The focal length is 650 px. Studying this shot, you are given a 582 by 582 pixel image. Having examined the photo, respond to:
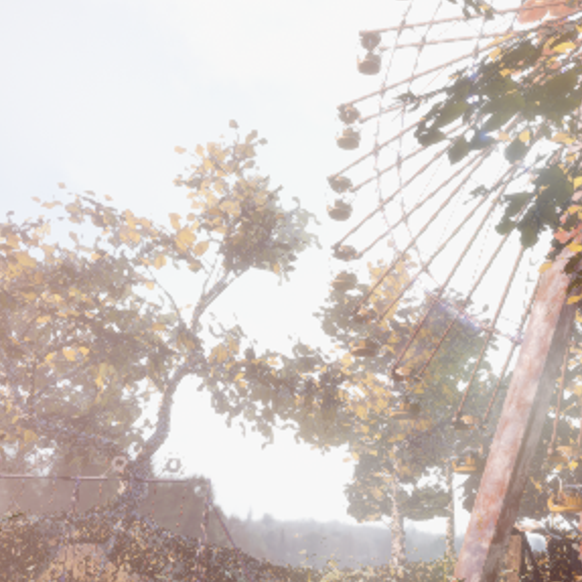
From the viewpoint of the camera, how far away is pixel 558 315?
23.7 metres

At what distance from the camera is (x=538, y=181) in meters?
10.5

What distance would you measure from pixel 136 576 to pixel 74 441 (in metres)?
11.5

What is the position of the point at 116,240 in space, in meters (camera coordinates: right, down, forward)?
(-12.52, -3.46, 51.41)

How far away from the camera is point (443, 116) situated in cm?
931

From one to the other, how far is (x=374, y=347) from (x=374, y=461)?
29.4 metres

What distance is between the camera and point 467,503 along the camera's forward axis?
58305mm

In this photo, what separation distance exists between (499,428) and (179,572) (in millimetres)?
23939

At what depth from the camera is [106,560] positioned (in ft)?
120

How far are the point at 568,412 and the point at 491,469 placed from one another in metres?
15.9

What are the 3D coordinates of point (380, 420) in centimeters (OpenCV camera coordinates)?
(1041, 1489, 7144)

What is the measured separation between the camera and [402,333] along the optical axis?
2884 inches

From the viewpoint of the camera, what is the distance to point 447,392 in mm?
56822

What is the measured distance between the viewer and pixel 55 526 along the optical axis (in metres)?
41.1

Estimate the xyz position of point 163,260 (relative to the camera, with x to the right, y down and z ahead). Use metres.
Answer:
(-9.24, -2.00, 51.72)

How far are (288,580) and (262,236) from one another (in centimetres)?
2497

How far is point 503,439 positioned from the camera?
23288mm
